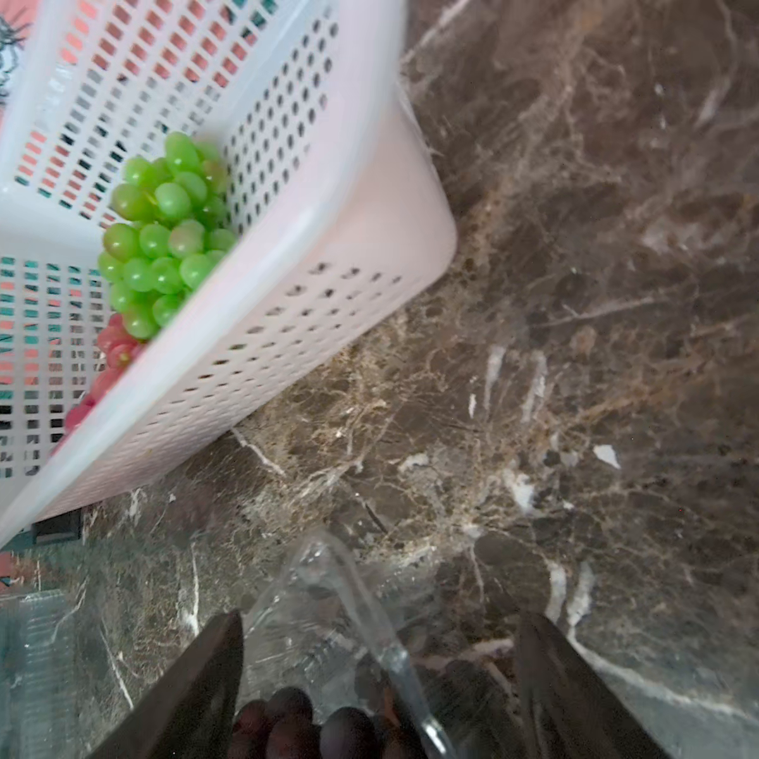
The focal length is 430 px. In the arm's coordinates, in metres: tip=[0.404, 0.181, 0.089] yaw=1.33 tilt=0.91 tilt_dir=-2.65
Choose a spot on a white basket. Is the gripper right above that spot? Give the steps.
White basket: at (272, 77)
Spot straight below the gripper: (517, 571)
Error right in the picture ≈ -0.135 m
Error up in the picture ≈ 0.257 m
Picture right, in the arm's axes = (cos(yaw), sin(yaw)) = (cos(1.33), sin(1.33)) = (0.238, 0.971)
Picture up, in the arm's axes = (-sin(yaw), cos(yaw)) = (-0.971, 0.238)
Move = error right · picture right + error up · picture up = -0.135 · (0.238, 0.971) + 0.257 · (-0.971, 0.238) = (-0.282, -0.070) m
Target = tip + move = (0.404, 0.181) + (-0.282, -0.070) = (0.122, 0.111) m
Distance to move = √((-0.282)² + (-0.070)²) = 0.291 m
Lined up (within 0.02 m)? 0.291 ≥ 0.02, so no
